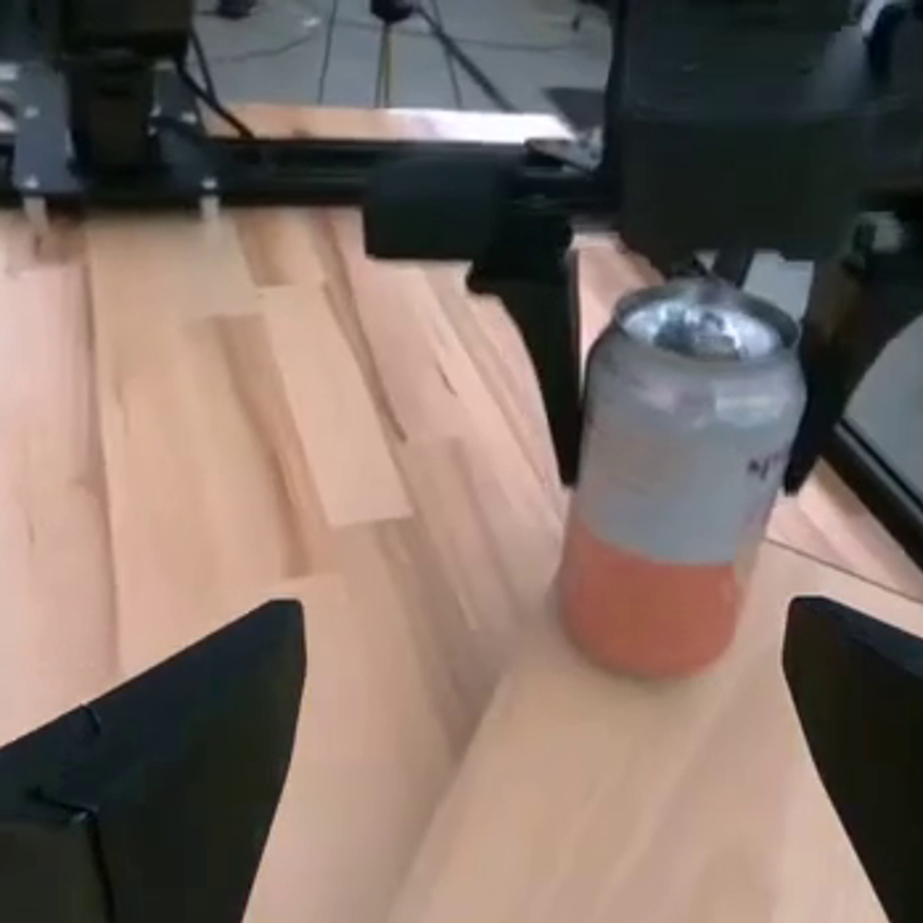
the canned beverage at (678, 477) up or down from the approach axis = down
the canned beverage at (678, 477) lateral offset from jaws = 4.8 centimeters to the right
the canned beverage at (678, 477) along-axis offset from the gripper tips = 13.6 centimeters
